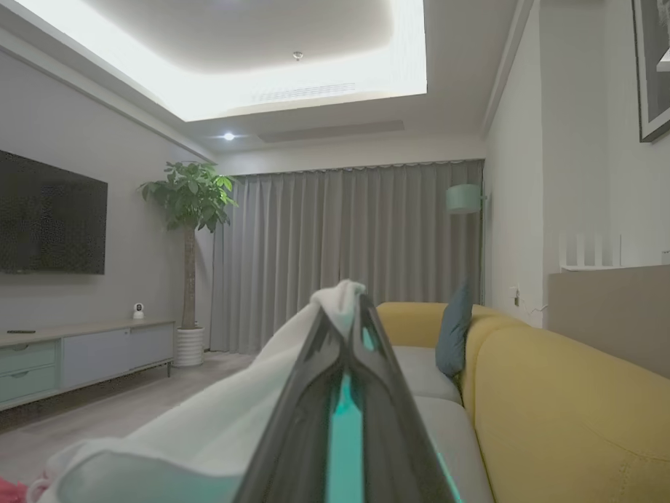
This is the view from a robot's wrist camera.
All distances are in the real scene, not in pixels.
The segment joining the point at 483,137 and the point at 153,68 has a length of 306 cm.
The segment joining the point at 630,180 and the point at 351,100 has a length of 227 cm.
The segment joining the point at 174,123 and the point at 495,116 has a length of 296 cm.
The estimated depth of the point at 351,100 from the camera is 314 cm.
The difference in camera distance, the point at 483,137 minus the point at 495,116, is 65 cm.
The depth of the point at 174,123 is 362 cm.
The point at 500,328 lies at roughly 141 cm from the camera.
